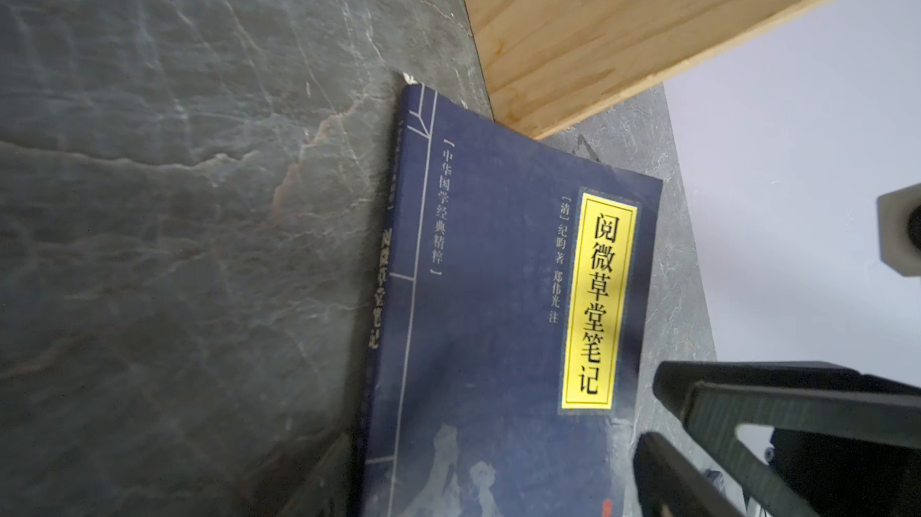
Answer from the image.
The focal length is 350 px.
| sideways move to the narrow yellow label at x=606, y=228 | right: 6 centimeters |
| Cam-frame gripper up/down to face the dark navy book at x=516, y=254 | up |
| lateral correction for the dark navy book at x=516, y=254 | right |
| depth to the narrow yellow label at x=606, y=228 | 17 centimeters |
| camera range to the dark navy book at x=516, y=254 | 14 centimeters |
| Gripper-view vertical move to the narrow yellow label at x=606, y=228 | up |
